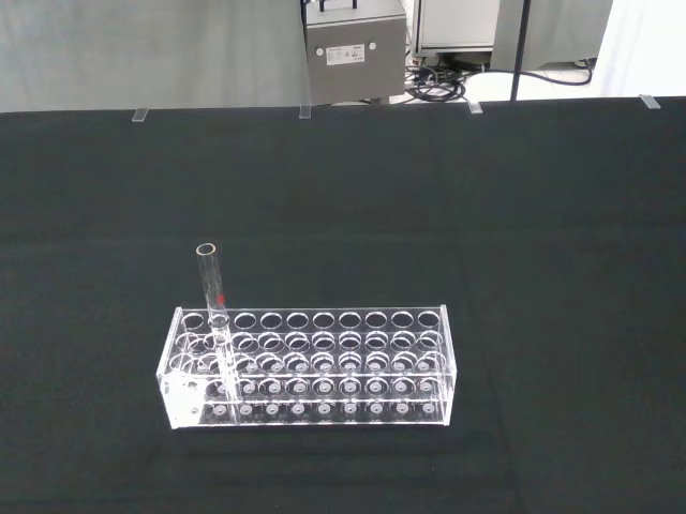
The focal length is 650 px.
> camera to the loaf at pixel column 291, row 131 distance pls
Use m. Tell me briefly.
I'd need a view that shows the loaf, and this one doesn't.
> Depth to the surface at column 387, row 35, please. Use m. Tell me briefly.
Estimated at 2.068m.
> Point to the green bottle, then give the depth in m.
I don't see a green bottle.
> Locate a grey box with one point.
column 355, row 49
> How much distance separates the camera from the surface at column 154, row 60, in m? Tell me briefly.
1.743m from the camera.
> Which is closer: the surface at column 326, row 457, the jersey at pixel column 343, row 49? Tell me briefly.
No jersey in view, so I can't say.
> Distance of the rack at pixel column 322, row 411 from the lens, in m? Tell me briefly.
The depth is 0.598m.
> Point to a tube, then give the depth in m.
column 214, row 306, 0.575m
